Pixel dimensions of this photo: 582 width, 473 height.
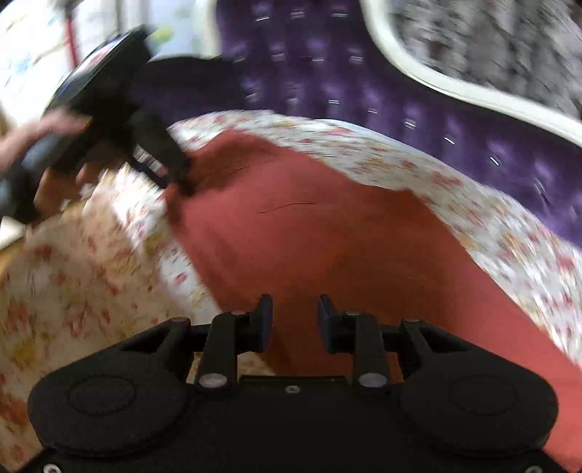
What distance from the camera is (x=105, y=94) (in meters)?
0.149

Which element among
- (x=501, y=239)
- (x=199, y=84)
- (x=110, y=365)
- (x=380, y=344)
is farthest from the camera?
(x=199, y=84)

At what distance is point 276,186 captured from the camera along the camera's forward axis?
1.085 ft

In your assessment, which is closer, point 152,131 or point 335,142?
point 152,131

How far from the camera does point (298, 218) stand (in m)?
0.291

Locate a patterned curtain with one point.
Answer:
(473, 32)

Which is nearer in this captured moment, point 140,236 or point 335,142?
point 140,236

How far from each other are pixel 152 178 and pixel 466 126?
534mm

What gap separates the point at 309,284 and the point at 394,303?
2.98 inches

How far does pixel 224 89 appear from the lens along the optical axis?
23.98 inches

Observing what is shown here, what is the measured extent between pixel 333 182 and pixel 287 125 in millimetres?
297

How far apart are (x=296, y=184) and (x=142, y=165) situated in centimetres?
18.9

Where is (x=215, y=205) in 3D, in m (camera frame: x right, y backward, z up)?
(-0.091, -0.305, 0.039)

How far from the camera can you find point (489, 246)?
0.284m

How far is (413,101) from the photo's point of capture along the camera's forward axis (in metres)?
0.479

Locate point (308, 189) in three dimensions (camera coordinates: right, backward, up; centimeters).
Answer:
(1.7, -32.8, 6.0)

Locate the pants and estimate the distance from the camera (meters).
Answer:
(327, 237), 0.270 meters

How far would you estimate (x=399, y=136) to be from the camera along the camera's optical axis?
0.530 m

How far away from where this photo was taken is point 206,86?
580mm
